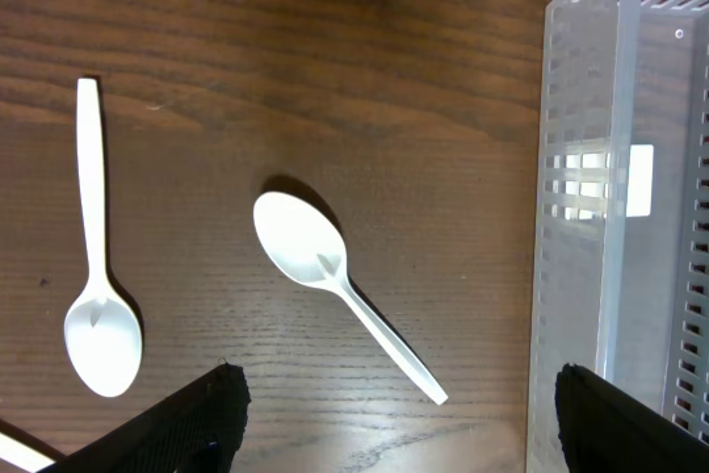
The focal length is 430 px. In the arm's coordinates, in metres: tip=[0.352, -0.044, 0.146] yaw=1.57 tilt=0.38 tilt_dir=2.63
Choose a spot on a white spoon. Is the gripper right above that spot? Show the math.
White spoon: at (302, 241)
Spot straight below the gripper: (344, 265)
Gap right in the image ≈ -0.023 m
Gap up in the image ≈ 0.014 m
Image right, in the arm's axes = (cos(yaw), sin(yaw)) = (cos(1.57), sin(1.57)) = (0.001, 1.000)
Image up, in the arm's axes = (-sin(yaw), cos(yaw)) = (-1.000, 0.001)
Move = gap right × image right + gap up × image up = -0.023 × (0.001, 1.000) + 0.014 × (-1.000, 0.001) = (-0.014, -0.023) m
Goal = tip + move = (0.352, -0.044) + (-0.014, -0.023) = (0.338, -0.067) m
Distance to move = √((-0.014)² + (-0.023)²) = 0.027 m
Lined up (within 0.02 m)? 0.027 ≥ 0.02, so no
